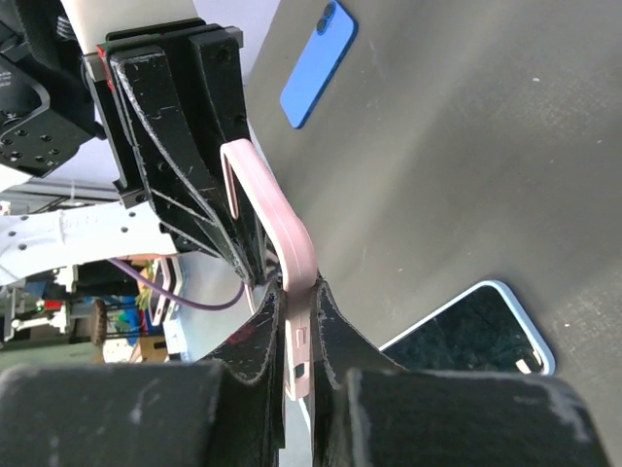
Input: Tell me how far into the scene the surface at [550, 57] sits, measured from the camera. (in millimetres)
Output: 257 millimetres
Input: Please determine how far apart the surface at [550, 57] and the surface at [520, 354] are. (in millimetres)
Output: 203 millimetres
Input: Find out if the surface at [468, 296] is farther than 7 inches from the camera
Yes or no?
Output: Yes
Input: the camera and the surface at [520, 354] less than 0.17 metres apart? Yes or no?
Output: No
